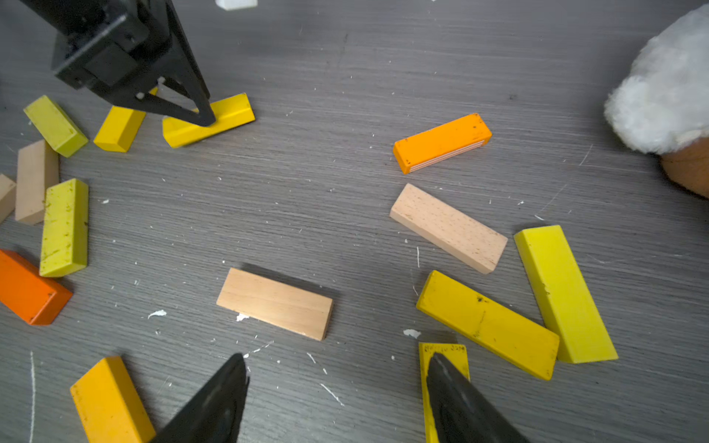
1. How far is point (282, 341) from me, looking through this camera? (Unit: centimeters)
19.5 cm
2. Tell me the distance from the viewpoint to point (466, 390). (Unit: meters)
0.073 m
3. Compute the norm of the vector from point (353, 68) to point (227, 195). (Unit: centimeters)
20.2 cm
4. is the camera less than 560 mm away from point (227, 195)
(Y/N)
Y
